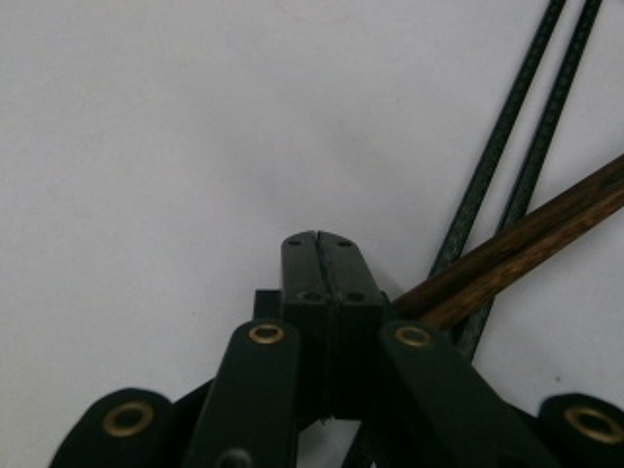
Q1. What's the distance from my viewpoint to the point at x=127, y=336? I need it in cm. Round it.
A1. 11 cm

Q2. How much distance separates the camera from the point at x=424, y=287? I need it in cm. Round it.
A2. 9 cm

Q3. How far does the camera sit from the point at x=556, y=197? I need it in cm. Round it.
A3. 12 cm

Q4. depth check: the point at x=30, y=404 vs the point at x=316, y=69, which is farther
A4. the point at x=316, y=69

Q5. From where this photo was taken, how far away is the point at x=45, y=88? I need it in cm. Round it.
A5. 14 cm

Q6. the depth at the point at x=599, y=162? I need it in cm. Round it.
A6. 13 cm

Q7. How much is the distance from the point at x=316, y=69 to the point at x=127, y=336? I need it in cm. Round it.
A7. 10 cm

